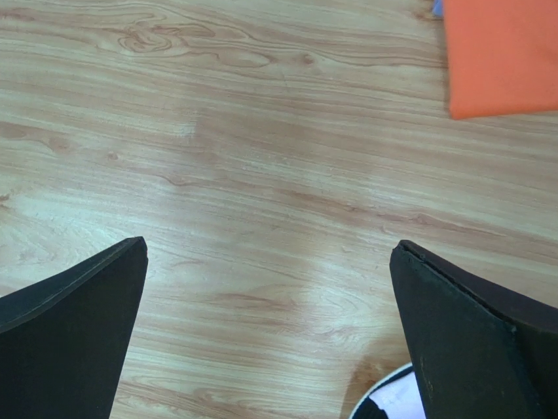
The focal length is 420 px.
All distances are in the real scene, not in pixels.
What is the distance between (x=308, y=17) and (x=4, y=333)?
0.333 meters

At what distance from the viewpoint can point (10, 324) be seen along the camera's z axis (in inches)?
2.97

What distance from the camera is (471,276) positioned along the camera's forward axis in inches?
4.22

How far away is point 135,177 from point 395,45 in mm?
242

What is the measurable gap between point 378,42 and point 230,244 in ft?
0.674

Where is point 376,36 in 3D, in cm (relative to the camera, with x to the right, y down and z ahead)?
(7.9, -14.1, 34.1)

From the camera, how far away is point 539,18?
31.8 centimetres

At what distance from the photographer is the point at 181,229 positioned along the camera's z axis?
35.8 cm

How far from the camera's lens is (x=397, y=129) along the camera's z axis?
1.129ft

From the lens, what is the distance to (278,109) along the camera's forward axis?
1.143ft

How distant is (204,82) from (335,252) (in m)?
0.178

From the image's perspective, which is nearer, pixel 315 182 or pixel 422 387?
pixel 422 387

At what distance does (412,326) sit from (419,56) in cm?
27.4

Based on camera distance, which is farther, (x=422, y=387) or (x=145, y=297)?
(x=145, y=297)

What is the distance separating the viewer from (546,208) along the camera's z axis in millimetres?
341

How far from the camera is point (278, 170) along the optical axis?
0.351 m

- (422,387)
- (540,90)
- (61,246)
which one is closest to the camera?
(422,387)

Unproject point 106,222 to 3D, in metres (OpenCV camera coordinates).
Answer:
(-0.149, 0.011, 0.361)

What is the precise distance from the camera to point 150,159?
35.6cm

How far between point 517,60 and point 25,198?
42.6 cm

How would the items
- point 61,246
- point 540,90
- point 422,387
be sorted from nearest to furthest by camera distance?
point 422,387 → point 540,90 → point 61,246

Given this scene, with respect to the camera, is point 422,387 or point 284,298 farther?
point 284,298

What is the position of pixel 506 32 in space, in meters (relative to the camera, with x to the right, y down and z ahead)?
(0.178, -0.138, 0.328)
